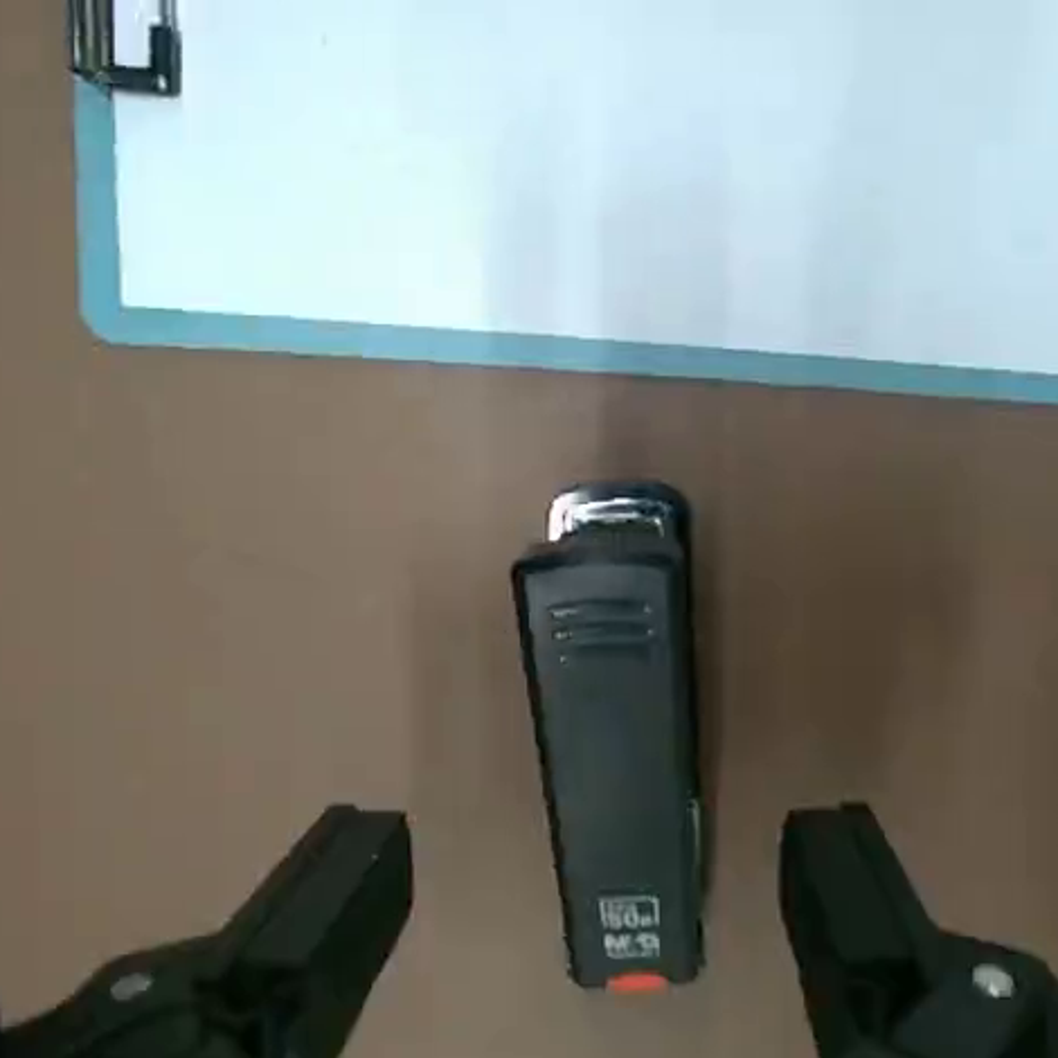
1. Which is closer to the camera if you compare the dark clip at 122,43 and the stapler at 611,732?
the stapler
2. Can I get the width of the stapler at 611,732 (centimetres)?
~3.3 cm
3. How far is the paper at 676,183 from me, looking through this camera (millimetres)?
~231 mm
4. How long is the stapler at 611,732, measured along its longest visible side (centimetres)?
~12.6 cm
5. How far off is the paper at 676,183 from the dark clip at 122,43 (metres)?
~0.146 m
